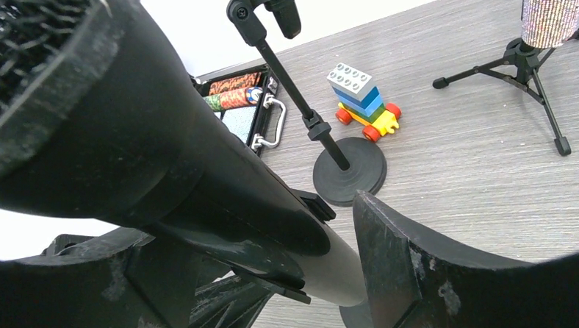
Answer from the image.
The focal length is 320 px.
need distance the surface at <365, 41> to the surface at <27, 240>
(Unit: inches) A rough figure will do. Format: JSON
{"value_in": 28}

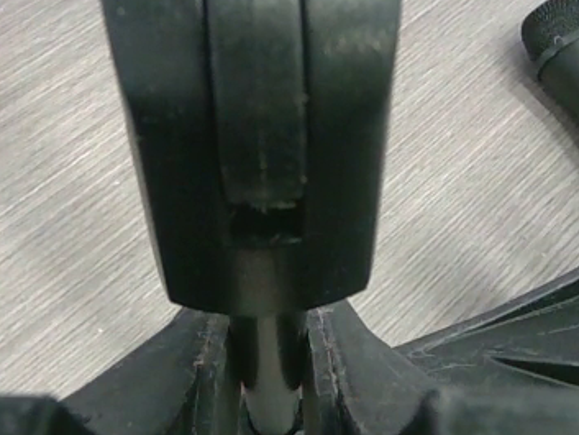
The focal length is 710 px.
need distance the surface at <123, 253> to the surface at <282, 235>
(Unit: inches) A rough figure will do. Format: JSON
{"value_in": 11}

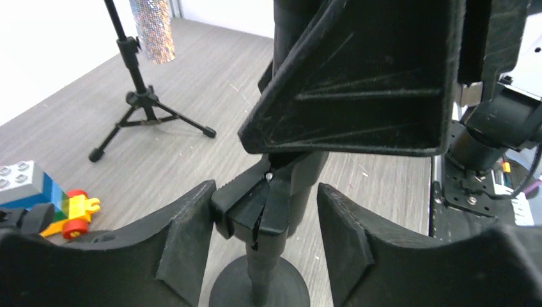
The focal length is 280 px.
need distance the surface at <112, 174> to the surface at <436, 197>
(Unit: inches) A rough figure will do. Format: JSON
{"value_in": 19}

